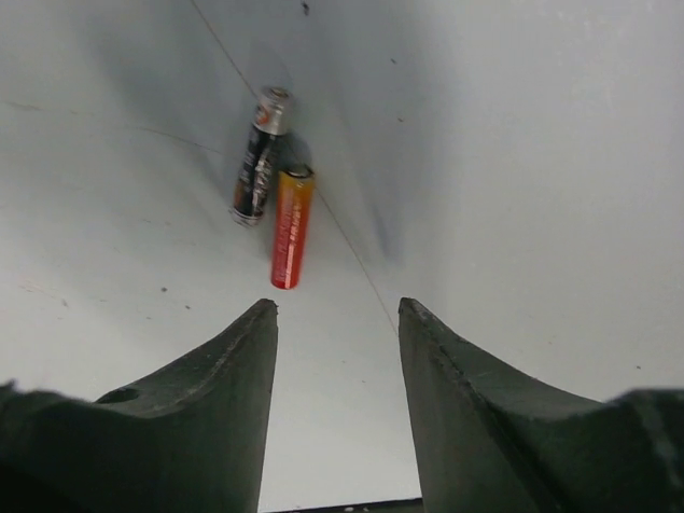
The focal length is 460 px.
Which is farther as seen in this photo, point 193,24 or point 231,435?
point 193,24

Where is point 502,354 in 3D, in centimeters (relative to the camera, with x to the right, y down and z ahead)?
(6.0, 3.6, 17.3)

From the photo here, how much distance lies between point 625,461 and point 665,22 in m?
0.108

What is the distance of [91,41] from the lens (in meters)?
0.125

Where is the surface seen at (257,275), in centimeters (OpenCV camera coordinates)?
(-3.0, 0.7, 16.6)

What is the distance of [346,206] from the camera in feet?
0.474

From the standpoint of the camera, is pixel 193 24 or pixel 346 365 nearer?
pixel 193 24

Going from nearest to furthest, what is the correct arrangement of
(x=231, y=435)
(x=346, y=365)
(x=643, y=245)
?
(x=231, y=435), (x=643, y=245), (x=346, y=365)

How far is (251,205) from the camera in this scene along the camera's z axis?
0.138 meters

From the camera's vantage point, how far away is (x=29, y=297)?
0.629ft

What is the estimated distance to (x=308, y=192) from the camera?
13.7 cm

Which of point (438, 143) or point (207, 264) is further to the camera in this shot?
point (207, 264)

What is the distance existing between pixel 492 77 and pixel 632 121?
0.038m

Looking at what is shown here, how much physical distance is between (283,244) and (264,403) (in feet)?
0.162

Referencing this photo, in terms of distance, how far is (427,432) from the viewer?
10.7cm

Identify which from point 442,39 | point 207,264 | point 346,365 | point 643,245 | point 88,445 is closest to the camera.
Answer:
point 88,445

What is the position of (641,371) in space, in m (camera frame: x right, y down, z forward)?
(0.110, 0.042, 0.168)

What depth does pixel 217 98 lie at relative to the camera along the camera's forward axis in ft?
0.425

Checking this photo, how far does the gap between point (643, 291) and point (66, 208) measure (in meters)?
0.196

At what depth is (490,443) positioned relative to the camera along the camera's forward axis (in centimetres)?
6.2

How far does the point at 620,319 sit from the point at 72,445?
164mm

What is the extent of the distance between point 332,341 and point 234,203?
7.0 centimetres

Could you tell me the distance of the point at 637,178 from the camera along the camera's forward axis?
0.413 feet
